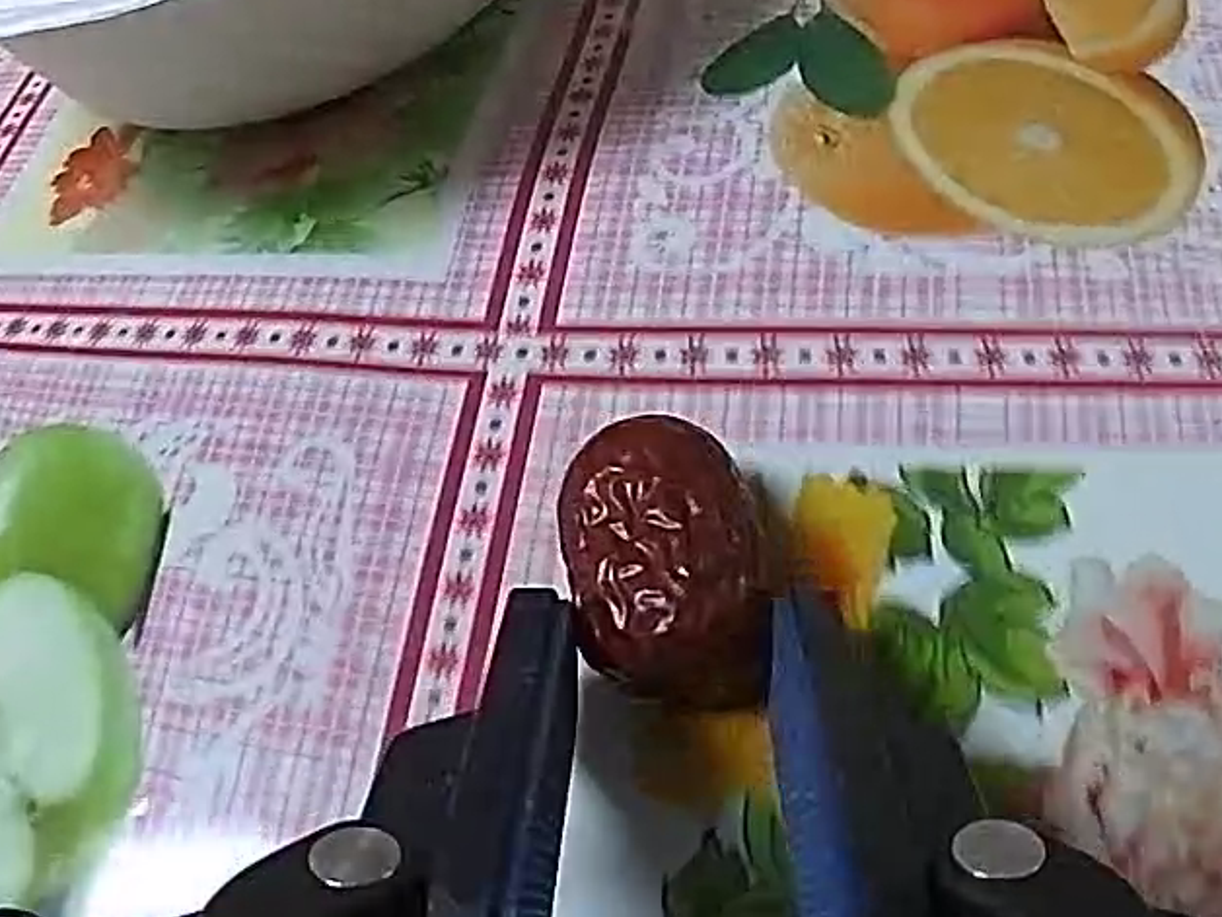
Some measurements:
Width of the wrinkled red date greater than 0.01 meters? (yes/no)
=> Yes
Depth to the wrinkled red date, please.
=> Close to 0.123 meters.
The wrinkled red date — real length?
=> I make the wrinkled red date about 0.032 meters.
